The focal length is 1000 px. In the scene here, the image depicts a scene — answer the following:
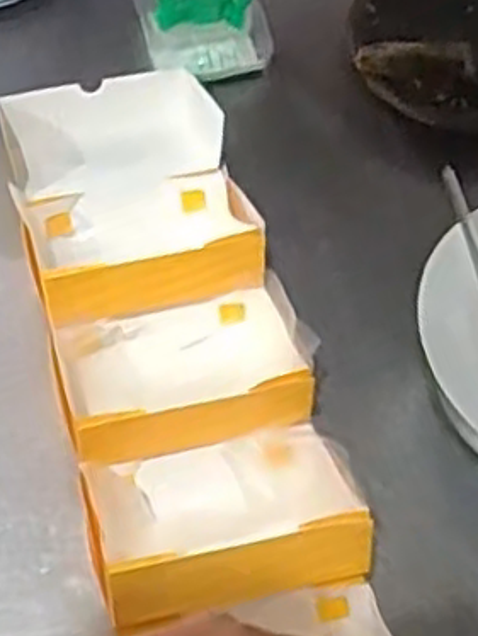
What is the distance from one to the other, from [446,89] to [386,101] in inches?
2.03

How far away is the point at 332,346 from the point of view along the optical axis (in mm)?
784

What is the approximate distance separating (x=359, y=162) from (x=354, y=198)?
3.4 centimetres

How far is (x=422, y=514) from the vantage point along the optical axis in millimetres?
709

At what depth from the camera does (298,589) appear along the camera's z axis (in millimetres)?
594

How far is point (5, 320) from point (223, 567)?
0.908 feet

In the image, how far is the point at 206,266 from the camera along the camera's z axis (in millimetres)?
692

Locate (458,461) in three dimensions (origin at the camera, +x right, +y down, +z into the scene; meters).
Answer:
(0.158, 0.104, 0.729)

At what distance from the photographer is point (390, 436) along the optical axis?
2.418ft

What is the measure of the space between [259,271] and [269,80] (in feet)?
0.828

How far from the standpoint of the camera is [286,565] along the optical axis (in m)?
0.580

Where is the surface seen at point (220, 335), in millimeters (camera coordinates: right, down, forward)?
(-14, 13, 737)

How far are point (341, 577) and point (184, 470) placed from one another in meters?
0.132

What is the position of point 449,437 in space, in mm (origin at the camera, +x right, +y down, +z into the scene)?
(154, 88, 739)

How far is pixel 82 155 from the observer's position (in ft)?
2.646

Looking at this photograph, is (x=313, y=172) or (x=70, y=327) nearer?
(x=70, y=327)

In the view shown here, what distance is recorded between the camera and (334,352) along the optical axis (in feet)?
2.564

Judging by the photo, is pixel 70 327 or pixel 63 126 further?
pixel 63 126

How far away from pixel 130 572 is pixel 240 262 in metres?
0.239

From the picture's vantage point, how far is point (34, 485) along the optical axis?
66.8cm
